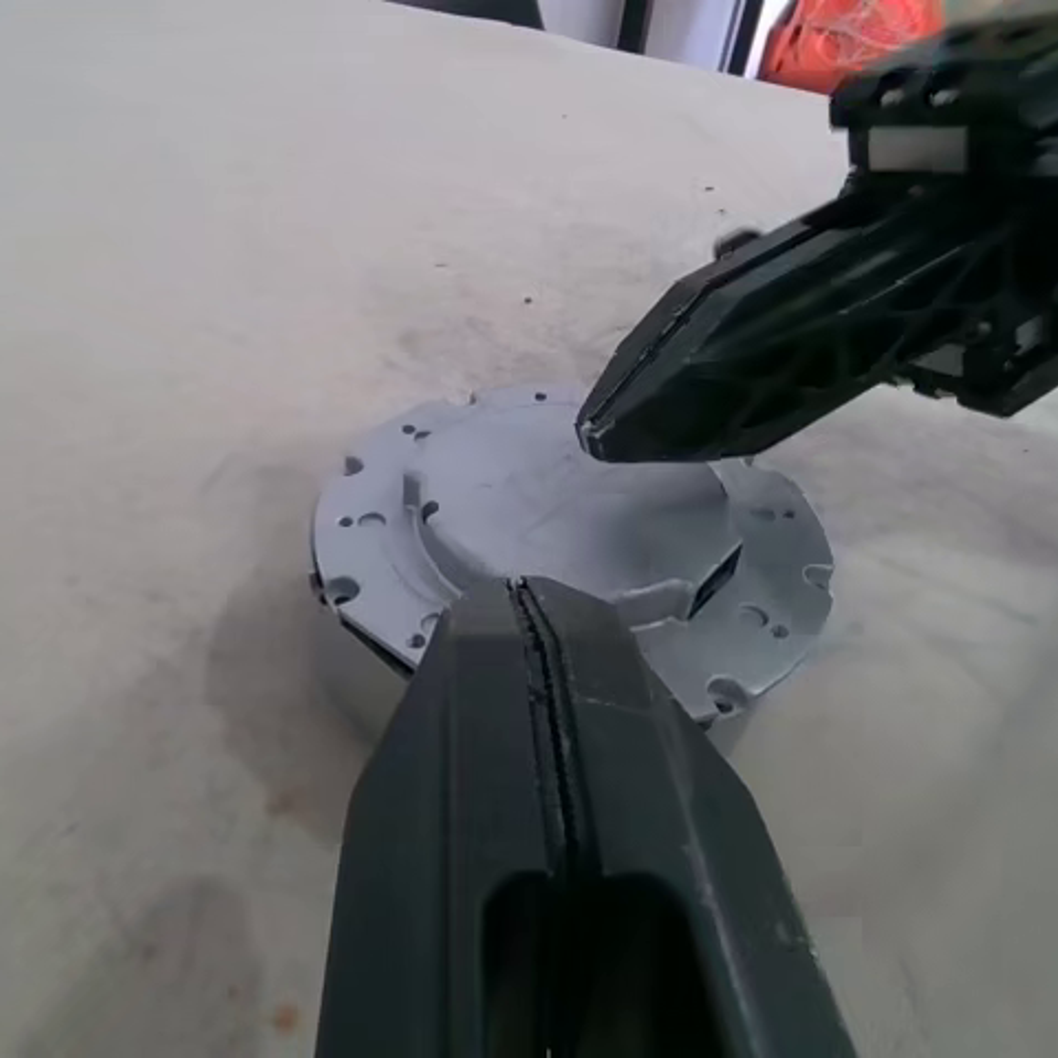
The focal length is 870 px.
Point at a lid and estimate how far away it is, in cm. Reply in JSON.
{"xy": [505, 492], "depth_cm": 15.5}
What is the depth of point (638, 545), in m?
0.146
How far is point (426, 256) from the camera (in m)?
0.326
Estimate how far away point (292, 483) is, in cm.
22.1
